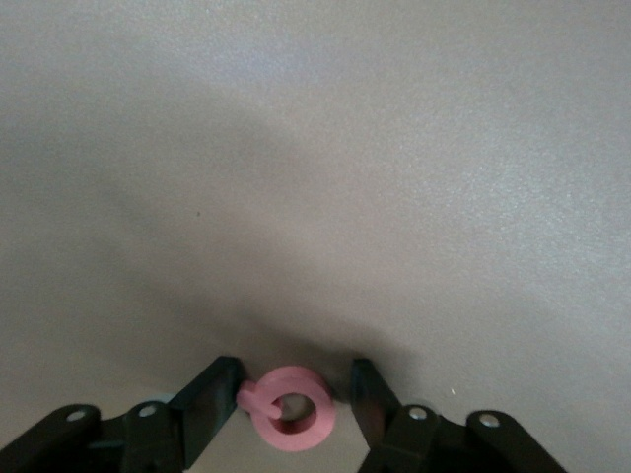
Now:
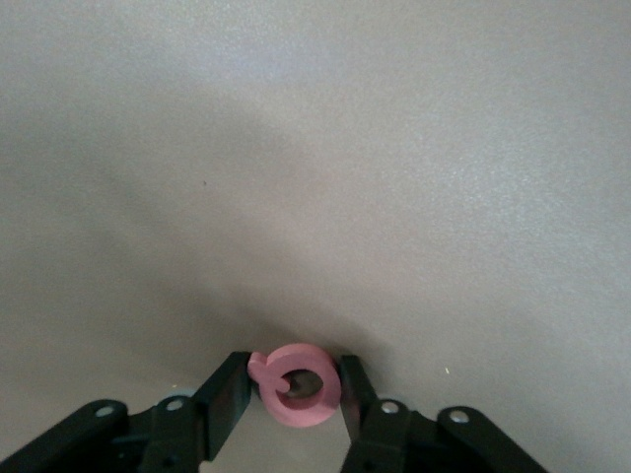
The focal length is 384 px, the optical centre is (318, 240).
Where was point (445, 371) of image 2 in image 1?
[463, 374]
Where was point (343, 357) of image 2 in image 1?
[355, 360]
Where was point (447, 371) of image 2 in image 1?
[465, 372]
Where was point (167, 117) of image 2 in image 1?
[165, 121]
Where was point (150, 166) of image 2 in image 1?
[149, 171]
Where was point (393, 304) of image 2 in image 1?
[406, 304]
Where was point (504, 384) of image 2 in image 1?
[523, 384]
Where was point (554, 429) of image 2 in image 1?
[577, 428]
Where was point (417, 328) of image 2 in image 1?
[431, 329]
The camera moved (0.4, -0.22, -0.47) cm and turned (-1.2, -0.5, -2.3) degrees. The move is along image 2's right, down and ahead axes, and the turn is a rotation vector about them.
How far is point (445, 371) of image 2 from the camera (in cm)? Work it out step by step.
Same point in image 1: (463, 374)
Lens distortion: small
Corrected for the turn = (463, 374) rotated by (1.2, 0.5, 2.3) degrees = (460, 371)
Parallax in x = 460 - 445 = 15 px
Pixels from centre = 460 - 318 = 142 px
Depth = (focal length · move right - pixels from centre · move ahead) / parallax = (384 · 0.4 - 142 · (-0.47)) / 15 = (153.6 - (-66.74)) / 15 = 220.34 / 15 = 14.7 cm
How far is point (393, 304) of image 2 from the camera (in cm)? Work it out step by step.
Same point in image 1: (406, 304)
Lens distortion: small
Corrected for the turn = (406, 304) rotated by (1.2, 0.5, 2.3) degrees = (407, 299)
Parallax in x = 407 - 393 = 14 px
Pixels from centre = 407 - 318 = 89 px
Depth = (focal length · move right - pixels from centre · move ahead) / parallax = (384 · 0.4 - 89 · (-0.47)) / 14 = (153.6 - (-41.83)) / 14 = 195.43 / 14 = 14.0 cm
